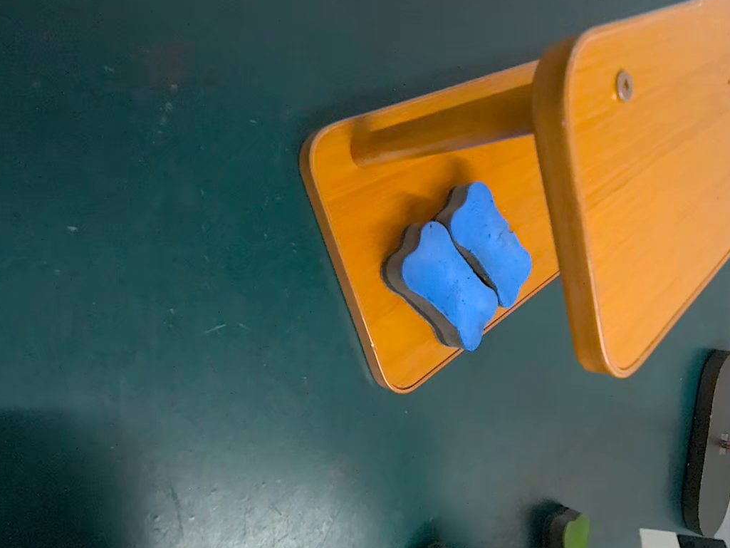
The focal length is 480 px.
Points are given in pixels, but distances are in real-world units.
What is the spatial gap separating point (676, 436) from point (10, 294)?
579mm

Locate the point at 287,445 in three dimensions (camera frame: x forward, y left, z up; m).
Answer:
(0.229, 0.035, -0.076)

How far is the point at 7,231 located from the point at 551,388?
0.322 m

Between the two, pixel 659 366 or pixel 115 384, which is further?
pixel 659 366

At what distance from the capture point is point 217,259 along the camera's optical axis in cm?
21.2

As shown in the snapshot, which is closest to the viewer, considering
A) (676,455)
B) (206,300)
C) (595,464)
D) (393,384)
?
(206,300)

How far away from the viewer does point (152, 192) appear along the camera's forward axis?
0.655 ft

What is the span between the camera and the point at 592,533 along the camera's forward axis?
38.7 centimetres

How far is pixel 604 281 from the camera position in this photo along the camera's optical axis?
0.413 ft

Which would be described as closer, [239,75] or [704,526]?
[239,75]

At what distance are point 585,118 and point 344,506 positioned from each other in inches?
8.25

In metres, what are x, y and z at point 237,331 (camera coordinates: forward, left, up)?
(0.217, 0.053, -0.024)

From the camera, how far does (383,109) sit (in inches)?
9.91

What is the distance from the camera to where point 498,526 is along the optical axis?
0.315m

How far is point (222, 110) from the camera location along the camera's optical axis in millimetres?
213

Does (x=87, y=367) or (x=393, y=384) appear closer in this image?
(x=87, y=367)

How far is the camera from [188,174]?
206 mm

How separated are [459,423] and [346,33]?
212mm

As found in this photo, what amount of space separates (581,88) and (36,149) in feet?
0.569

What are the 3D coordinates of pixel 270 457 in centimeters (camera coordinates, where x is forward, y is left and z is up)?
(22.5, 4.2, -8.0)

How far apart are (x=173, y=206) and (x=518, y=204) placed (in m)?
0.204

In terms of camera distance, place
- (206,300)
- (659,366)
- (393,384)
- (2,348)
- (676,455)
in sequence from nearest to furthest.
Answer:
1. (2,348)
2. (206,300)
3. (393,384)
4. (659,366)
5. (676,455)

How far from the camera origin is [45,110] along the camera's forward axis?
0.183 meters
